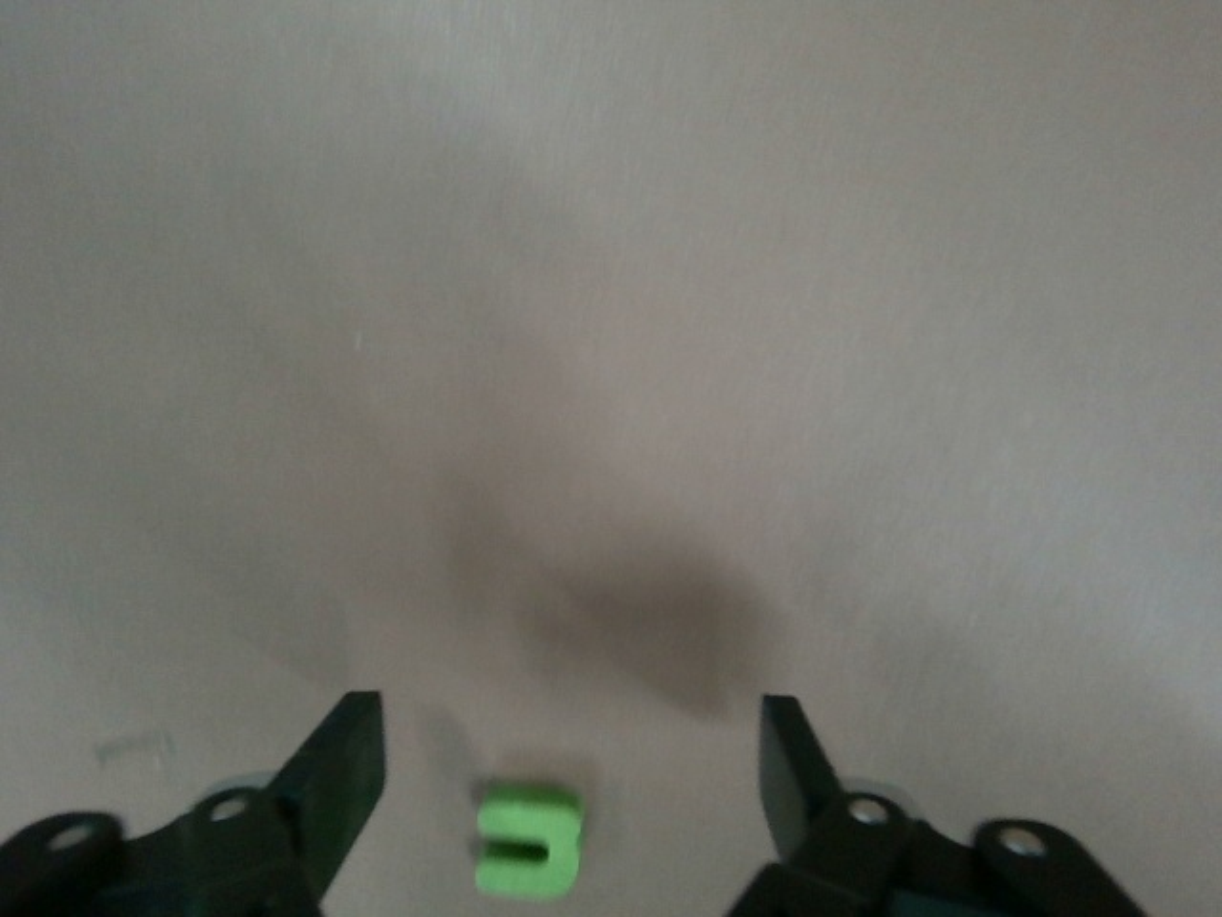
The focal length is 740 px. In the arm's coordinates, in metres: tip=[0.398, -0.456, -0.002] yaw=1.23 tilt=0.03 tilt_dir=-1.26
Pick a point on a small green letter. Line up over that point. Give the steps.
Small green letter: pixel (527, 843)
Where the gripper would land: (571, 743)
Offset right in the image ≈ -0.012 m
Offset up in the image ≈ -0.024 m
Image right, in the arm's axes = (cos(yaw), sin(yaw)) = (cos(1.23), sin(1.23)) = (0.334, 0.942)
Image up, in the arm's axes = (-sin(yaw), cos(yaw)) = (-0.942, 0.334)
Move = offset right × image right + offset up × image up = -0.012 × (0.334, 0.942) + (-0.024) × (-0.942, 0.334) = (0.019, -0.019) m
New position = tip + move = (0.398, -0.456) + (0.019, -0.019) = (0.417, -0.475) m
Length of the move = √(0.019² + (-0.019)²) = 0.027 m
Lined up before the move (within 0.02 m)? 0.027 ≥ 0.02, so no
